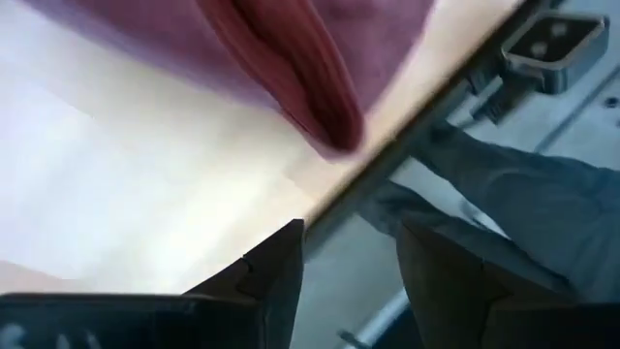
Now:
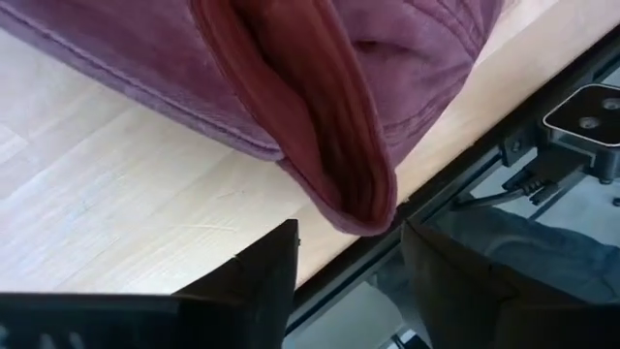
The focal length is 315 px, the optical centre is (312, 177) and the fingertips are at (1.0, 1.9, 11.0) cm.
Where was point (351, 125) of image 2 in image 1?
[328, 80]
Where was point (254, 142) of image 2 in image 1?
[258, 100]
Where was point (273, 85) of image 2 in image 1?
[269, 59]
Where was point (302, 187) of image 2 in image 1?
[298, 129]
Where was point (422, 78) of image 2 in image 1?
[387, 32]
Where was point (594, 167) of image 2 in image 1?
[544, 86]
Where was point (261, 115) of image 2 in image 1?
[260, 79]
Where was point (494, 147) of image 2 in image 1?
[463, 80]
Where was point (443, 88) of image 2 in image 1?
[404, 39]
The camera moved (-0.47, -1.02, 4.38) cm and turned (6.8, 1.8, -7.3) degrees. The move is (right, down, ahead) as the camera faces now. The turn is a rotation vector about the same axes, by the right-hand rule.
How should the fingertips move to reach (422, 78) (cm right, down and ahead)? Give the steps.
Match in image 1: (387, 32)
Lens distortion: small
Without the rotation = (387, 32) rotated by (-6.8, -1.8, 7.3) degrees = (388, 85)
Parallax in x = 388 - 422 = -34 px
Pixels from centre = 388 - 312 = 76 px
Depth = (focal length · move right - pixels from centre · move ahead) / parallax = (315 · (-0.47) - 76 · 4.38) / (-34) = (-148.05 - 332.88) / (-34) = -480.93 / (-34) = 14.1 cm
Right of the camera = (x - centre x) · depth / focal length = (422 - 312) · 14.1 / 315 = 4.9 cm
Down from the camera = (y - centre y) · depth / focal length = (78 - 177) · 14.1 / 315 = -4.4 cm
Offset = (right, down, depth) - fingertips = (4.9, -4.4, 14.1) - (1.0, 1.9, 11.0) = (3.9, -6.3, 3.1) cm
Between the fingers? no
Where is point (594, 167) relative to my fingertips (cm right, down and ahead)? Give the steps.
Match in image 1: (544, 86)
Lens distortion: small
Without the rotation = (544, 86) rotated by (-6.8, -1.8, 7.3) degrees = (531, 155)
Parallax in x = 531 - 594 = -63 px
Pixels from centre = 531 - 312 = 219 px
Depth = (focal length · move right - pixels from centre · move ahead) / parallax = (315 · (-0.47) - 219 · 4.38) / (-63) = (-148.05 - 959.22) / (-63) = -1107.27 / (-63) = 17.6 cm
Right of the camera ≈ 16.0 cm
Down from the camera ≈ -0.6 cm
Offset = (right, down, depth) - fingertips = (16.0, -0.6, 17.6) - (1.0, 1.9, 11.0) = (15.0, -2.5, 6.6) cm
Between the fingers? no
